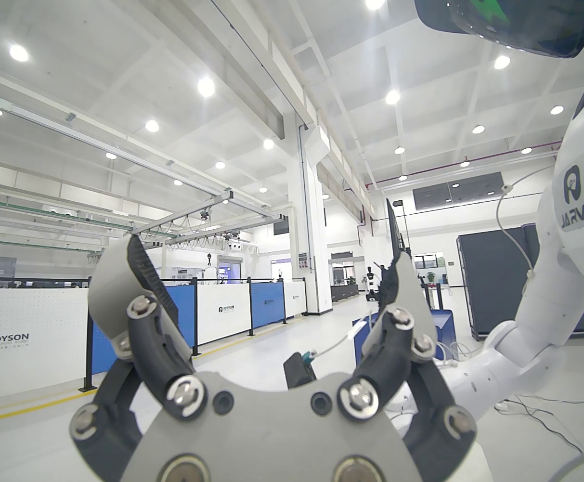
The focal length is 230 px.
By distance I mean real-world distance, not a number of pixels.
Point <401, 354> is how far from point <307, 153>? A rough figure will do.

23 feet.

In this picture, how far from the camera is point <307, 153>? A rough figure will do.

21 feet.

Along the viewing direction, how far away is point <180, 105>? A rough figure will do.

16 feet.

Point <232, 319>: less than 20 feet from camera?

Yep.

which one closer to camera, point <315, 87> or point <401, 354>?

Point <401, 354>.

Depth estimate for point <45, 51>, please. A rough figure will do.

10 feet.

